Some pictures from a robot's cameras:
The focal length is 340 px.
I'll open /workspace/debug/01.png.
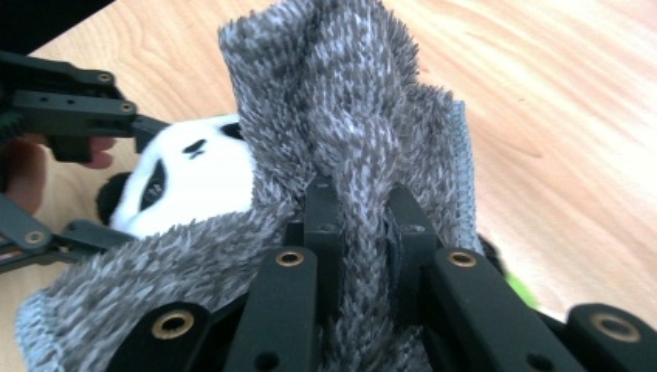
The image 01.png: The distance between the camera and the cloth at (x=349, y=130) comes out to 9cm.
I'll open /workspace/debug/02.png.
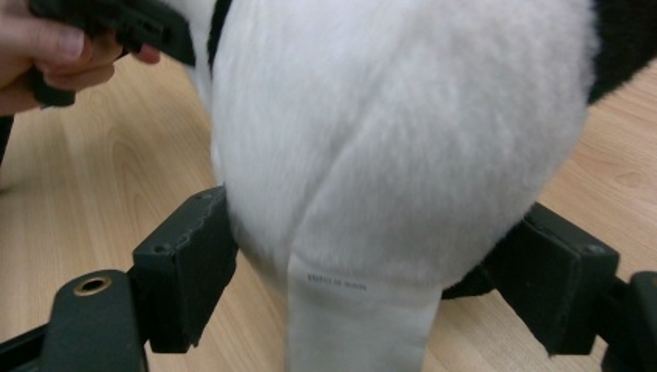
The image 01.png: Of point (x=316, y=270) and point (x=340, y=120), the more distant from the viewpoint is point (x=340, y=120).
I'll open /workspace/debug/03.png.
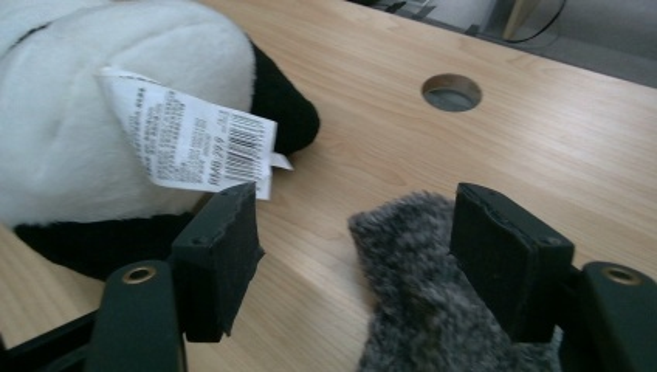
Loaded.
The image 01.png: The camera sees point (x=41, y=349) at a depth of 7cm.
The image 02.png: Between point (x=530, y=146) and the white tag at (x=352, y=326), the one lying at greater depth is the white tag at (x=352, y=326).
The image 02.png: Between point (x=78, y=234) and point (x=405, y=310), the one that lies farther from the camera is point (x=78, y=234).
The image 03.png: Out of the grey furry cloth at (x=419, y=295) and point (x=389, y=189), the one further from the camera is point (x=389, y=189).
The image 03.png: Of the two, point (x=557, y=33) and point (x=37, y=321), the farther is point (x=557, y=33).
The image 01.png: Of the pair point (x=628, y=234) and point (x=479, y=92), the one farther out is point (x=479, y=92).
